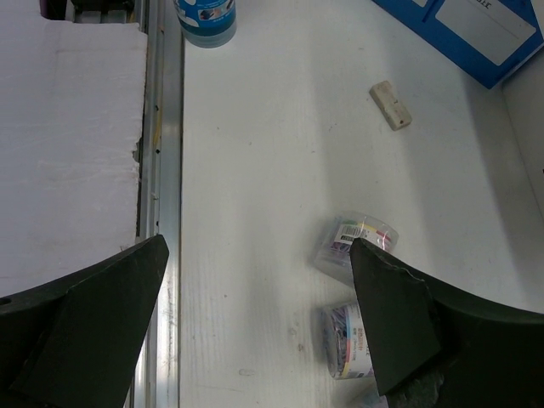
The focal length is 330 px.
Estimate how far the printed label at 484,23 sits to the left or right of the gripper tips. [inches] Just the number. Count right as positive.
+8.5

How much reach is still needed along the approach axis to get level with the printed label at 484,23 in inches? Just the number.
10.7

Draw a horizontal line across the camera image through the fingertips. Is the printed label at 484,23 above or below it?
above

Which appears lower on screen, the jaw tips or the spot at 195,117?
the jaw tips

